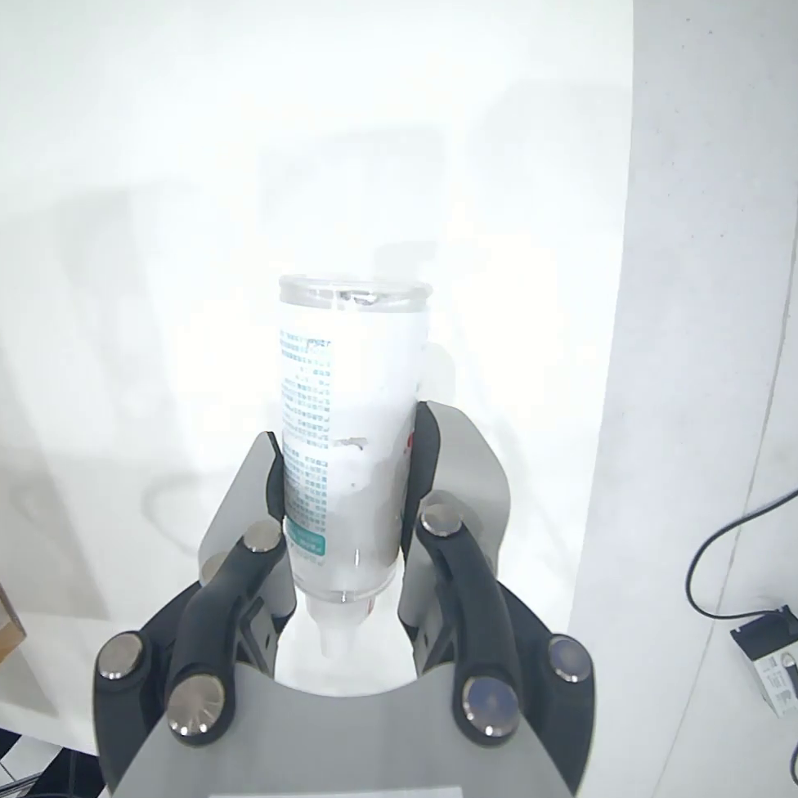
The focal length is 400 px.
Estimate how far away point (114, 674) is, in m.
0.065
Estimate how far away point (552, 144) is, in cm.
12.3
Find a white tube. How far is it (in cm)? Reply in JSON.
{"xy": [353, 341], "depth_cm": 8.6}
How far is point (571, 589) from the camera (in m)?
0.181
